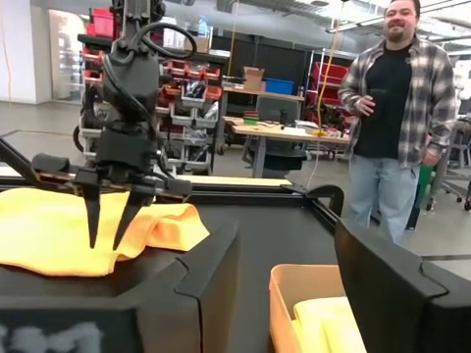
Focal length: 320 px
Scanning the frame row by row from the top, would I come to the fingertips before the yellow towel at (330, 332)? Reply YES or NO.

YES

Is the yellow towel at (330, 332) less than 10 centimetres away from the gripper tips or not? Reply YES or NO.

NO

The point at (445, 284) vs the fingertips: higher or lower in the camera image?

lower

